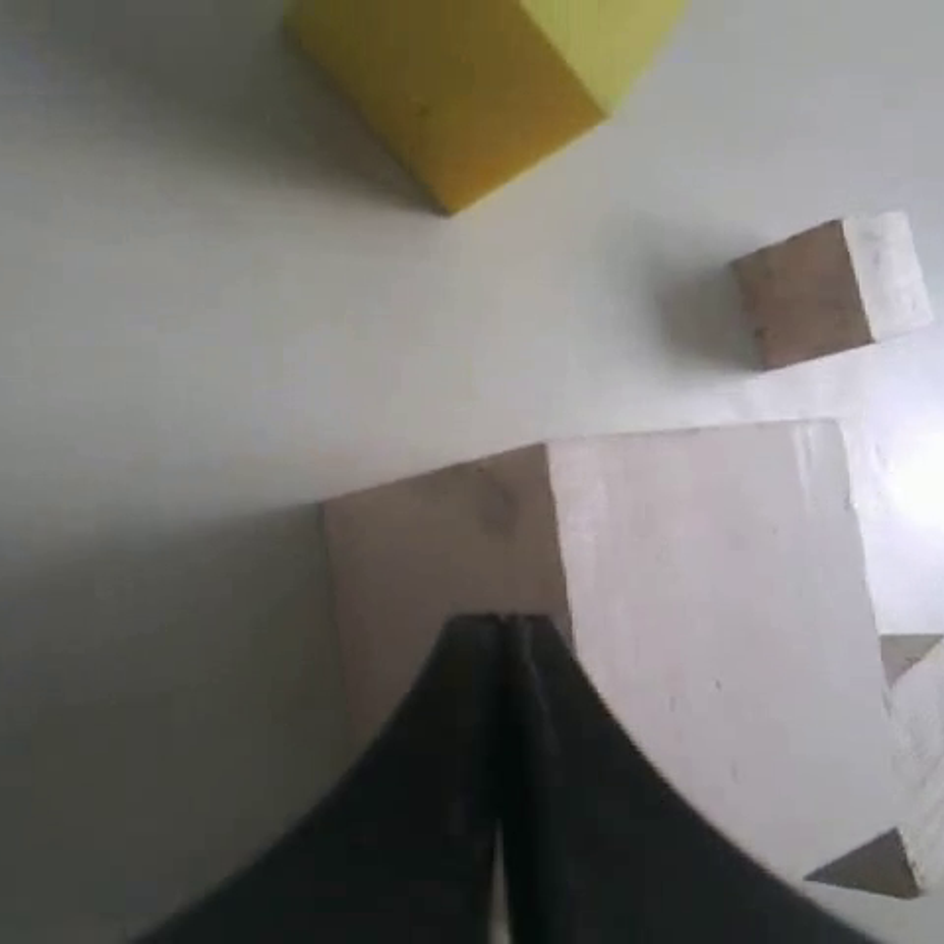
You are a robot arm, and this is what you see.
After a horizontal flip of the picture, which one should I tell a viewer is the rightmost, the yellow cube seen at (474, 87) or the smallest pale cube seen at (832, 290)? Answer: the yellow cube
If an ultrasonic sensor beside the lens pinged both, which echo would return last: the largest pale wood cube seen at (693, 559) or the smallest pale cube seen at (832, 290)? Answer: the smallest pale cube
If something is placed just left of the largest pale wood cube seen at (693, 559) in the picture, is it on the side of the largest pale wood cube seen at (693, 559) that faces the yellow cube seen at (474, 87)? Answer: yes
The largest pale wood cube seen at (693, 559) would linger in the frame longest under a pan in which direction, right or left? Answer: right
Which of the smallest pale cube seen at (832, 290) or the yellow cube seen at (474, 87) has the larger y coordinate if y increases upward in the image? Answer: the yellow cube
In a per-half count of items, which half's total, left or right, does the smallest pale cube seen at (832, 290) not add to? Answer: left
